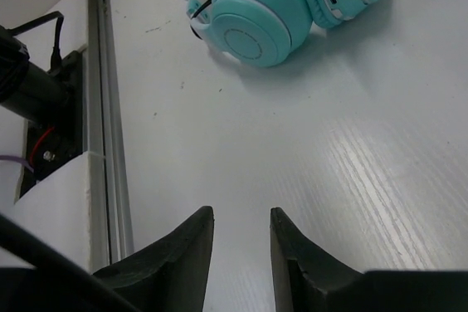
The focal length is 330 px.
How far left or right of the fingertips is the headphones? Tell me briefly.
Maybe 0.6 cm to the right.
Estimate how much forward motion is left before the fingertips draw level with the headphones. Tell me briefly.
About 14.7 cm, forward only.
